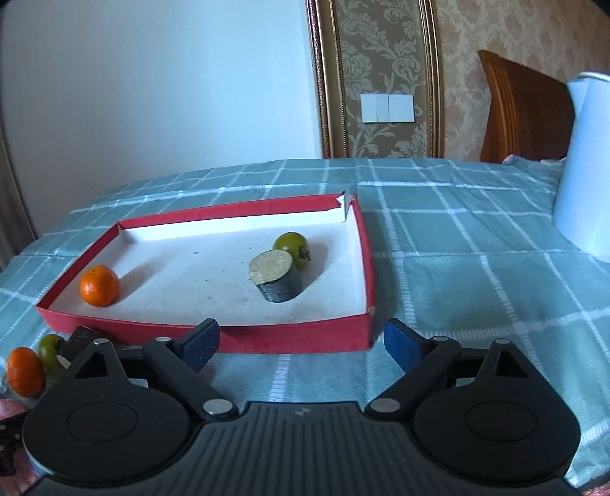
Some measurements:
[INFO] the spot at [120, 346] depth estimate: 7 in
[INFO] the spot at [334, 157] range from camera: 31 in
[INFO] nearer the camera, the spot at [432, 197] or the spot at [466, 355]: the spot at [466, 355]
